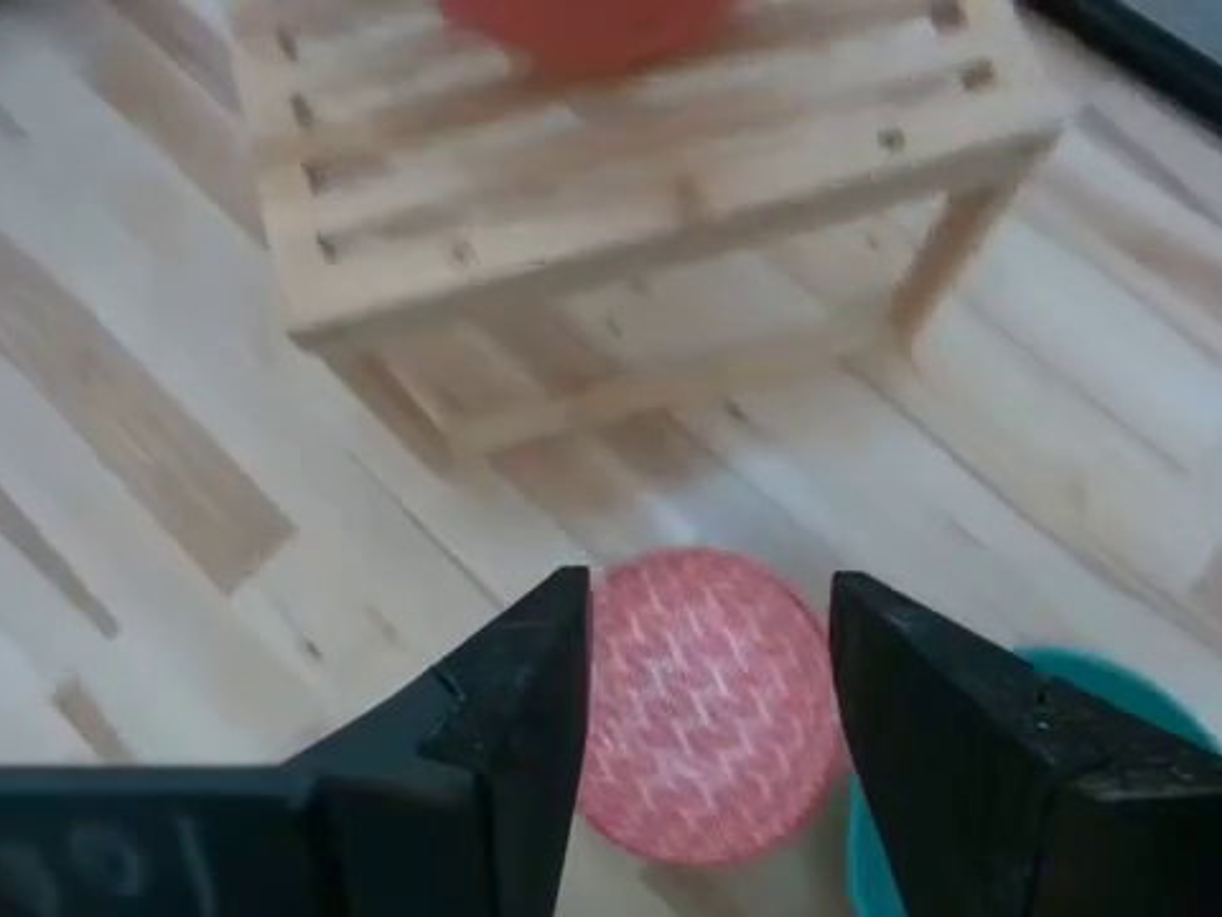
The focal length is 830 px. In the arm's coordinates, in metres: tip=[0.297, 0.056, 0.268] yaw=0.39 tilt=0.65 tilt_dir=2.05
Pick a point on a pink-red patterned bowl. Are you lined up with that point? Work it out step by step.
Pink-red patterned bowl: at (706, 701)
Going straight down, the gripper lands at: (707, 676)
Gap right in the picture ≈ -0.001 m
Gap up in the picture ≈ -0.009 m
Picture right, in the arm's axes = (cos(yaw), sin(yaw)) = (cos(0.39), sin(0.39)) = (0.925, 0.380)
Picture up, in the arm's axes = (-sin(yaw), cos(yaw)) = (-0.380, 0.925)
Move = gap right × picture right + gap up × picture up = -0.001 × (0.925, 0.380) + (-0.009) × (-0.380, 0.925) = (0.002, -0.009) m
New position = tip + move = (0.297, 0.056) + (0.002, -0.009) = (0.299, 0.047) m
Length of the move = √(0.002² + (-0.009)²) = 0.009 m
Lined up (within 0.02 m)? 0.009 < 0.02, so yes
